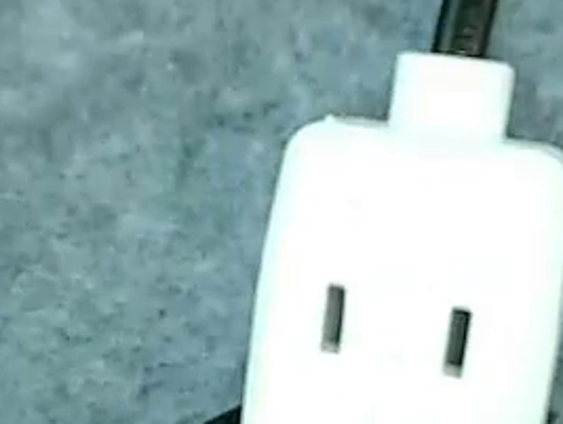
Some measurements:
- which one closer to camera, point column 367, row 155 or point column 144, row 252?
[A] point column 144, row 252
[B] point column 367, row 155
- B
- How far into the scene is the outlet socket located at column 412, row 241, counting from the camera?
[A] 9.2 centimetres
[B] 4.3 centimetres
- A
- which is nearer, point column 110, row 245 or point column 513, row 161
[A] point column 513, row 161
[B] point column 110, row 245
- A
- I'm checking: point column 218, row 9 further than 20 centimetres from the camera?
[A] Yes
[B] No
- B
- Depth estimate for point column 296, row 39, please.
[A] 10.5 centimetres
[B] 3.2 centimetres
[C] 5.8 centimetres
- A
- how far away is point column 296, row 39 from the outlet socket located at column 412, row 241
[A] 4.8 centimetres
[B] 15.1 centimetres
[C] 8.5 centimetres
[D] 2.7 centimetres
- D
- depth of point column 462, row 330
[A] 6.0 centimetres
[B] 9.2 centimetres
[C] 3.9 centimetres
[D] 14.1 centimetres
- B
